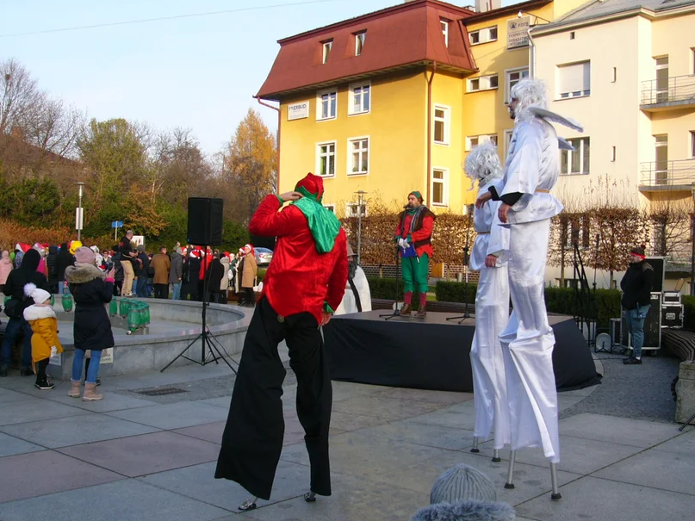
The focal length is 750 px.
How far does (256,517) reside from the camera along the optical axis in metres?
4.67

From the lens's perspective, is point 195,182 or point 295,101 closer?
point 295,101

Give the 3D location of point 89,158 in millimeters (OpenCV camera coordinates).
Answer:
(-17743, -6998, 51970)

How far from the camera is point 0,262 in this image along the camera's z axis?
20.2m

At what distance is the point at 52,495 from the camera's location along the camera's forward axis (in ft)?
16.6

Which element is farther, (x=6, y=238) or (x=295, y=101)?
(x=295, y=101)

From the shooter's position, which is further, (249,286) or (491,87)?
(491,87)

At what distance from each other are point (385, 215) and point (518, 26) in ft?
38.7

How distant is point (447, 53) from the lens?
38205mm

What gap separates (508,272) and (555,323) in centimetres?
443

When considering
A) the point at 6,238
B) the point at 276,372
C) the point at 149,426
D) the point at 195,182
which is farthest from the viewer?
the point at 195,182

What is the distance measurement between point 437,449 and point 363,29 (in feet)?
121

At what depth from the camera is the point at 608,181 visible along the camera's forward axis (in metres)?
33.3

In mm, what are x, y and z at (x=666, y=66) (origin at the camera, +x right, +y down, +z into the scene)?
(14001, -8511, 33344)

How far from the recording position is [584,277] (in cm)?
1533

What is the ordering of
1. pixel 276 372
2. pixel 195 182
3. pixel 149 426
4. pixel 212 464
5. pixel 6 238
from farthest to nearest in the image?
pixel 195 182, pixel 6 238, pixel 149 426, pixel 212 464, pixel 276 372

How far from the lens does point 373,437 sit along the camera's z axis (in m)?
6.87

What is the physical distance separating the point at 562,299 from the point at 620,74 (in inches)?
687

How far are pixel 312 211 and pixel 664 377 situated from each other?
755 cm

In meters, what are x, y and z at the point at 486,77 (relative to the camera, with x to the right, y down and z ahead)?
(7.22, -9.51, 39.48)

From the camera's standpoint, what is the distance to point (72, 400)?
28.6 ft

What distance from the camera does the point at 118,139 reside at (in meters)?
54.4

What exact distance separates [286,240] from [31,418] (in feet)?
14.0
